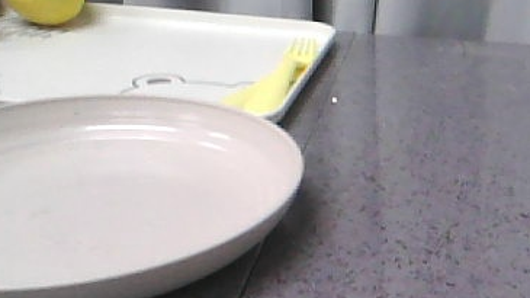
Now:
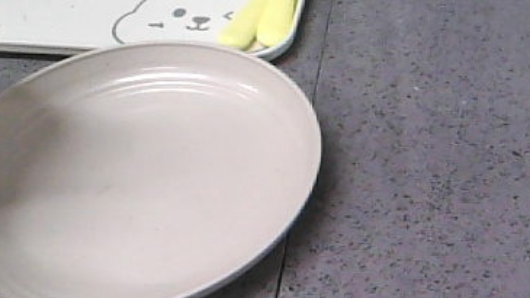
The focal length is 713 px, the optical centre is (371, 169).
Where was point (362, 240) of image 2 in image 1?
[343, 275]
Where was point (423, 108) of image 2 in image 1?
[418, 177]
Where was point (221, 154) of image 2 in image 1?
[185, 198]
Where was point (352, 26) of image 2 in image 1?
[343, 120]
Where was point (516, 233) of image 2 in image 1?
out of view
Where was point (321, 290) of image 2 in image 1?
out of view
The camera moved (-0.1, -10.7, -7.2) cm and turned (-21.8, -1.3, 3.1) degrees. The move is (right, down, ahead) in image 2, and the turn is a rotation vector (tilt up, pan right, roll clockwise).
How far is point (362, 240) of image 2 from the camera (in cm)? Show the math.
Match in image 1: (343, 275)
Lens distortion: small
With the camera's turn undone = (343, 275) rotated by (21.8, 1.3, -3.1) degrees = (357, 1)
Shift in y = 1 − 240 = -239 px
Pixels from centre = 1 − 169 = -168 px
Depth = (focal length × move down − pixels from centre × move ahead) / shift = (713 × (-10.7) − (-168) × (-7.2)) / (-239) = (-7629.1 − 1209.6) / (-239) = -8838.7 / (-239) = 37.0 cm
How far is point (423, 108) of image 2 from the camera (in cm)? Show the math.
Match in image 1: (418, 177)
Lens distortion: small
With the camera's turn undone = (418, 177) rotated by (21.8, 1.3, -3.1) degrees = (431, -110)
Shift in y = -110 − 108 = -218 px
Pixels from centre = -110 − 169 = -279 px
Depth = (focal length × move down − pixels from centre × move ahead) / shift = (713 × (-10.7) − (-279) × (-7.2)) / (-218) = (-7629.1 − 2008.8) / (-218) = -9637.9 / (-218) = 44.2 cm
